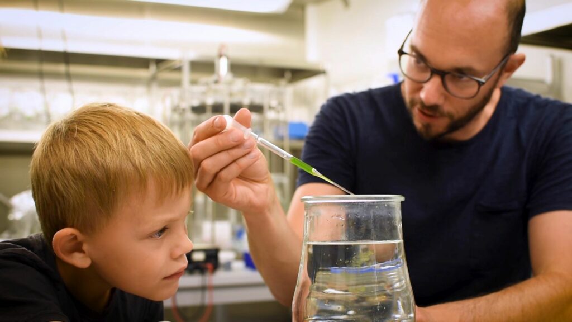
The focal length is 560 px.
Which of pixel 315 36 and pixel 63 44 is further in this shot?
pixel 315 36

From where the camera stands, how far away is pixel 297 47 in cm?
468

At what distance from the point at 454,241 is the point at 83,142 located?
845mm

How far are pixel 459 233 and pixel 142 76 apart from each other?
10.7 ft

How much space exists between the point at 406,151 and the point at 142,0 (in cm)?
296

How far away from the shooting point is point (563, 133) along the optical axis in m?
1.26

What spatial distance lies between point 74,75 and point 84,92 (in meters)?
0.36

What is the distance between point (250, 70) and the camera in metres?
4.15

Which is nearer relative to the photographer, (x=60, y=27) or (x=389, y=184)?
(x=389, y=184)

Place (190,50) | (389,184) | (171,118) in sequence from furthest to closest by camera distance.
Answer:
1. (190,50)
2. (171,118)
3. (389,184)

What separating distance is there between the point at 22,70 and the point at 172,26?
3.62 feet

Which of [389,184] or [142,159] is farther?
[389,184]

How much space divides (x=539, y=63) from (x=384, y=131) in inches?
73.6

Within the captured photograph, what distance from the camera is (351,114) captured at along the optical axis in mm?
1377

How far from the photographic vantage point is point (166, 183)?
82 cm

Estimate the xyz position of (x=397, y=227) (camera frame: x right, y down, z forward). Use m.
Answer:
(0.13, 0.08, 0.64)

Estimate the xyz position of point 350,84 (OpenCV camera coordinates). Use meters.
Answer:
(0.50, -0.60, 4.35)

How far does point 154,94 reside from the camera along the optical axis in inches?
156

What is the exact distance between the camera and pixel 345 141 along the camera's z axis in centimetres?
134

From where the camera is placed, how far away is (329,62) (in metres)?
4.59

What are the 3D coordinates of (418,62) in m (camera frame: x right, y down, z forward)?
(0.29, -0.21, 1.20)

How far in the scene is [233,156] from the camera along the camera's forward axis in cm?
87

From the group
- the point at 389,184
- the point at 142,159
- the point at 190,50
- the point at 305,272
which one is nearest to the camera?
the point at 305,272
